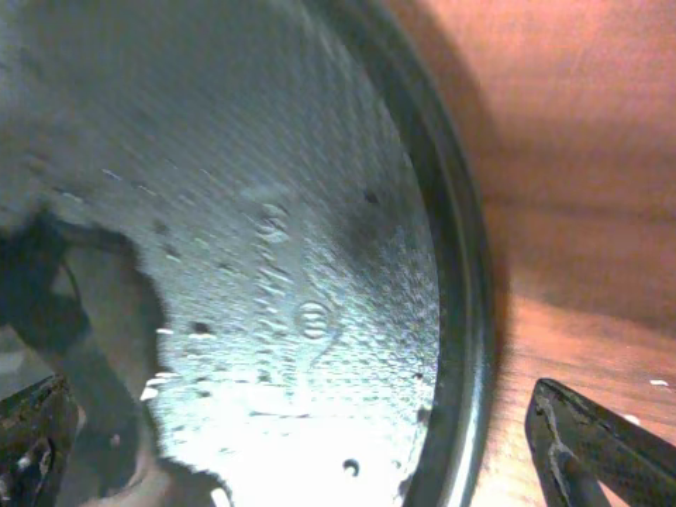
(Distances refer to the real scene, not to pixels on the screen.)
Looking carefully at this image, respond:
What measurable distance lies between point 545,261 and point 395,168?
5.8 centimetres

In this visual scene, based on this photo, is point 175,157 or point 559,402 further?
point 175,157

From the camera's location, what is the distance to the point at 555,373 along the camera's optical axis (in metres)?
0.150

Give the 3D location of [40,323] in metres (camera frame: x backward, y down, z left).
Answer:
(-0.206, 0.033, 0.143)

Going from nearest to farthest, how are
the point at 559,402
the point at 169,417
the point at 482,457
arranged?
the point at 559,402
the point at 482,457
the point at 169,417

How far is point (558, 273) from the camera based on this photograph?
151mm

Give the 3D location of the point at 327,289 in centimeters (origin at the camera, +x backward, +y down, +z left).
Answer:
(-16.9, 1.3, 0.4)

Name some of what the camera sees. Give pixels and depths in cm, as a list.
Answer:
- wet tray floor [271,254]: 17.6 cm

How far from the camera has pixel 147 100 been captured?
0.638ft

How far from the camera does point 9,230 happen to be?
21.4cm

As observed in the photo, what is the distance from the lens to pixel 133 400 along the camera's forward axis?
0.623 ft

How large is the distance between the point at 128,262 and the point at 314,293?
87 mm

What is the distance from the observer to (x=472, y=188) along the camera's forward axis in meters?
0.146

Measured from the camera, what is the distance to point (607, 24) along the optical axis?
5.93 inches

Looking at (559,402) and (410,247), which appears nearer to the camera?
(559,402)

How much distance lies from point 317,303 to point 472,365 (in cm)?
5.7

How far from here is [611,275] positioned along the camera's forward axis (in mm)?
147

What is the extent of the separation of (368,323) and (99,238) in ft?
0.421
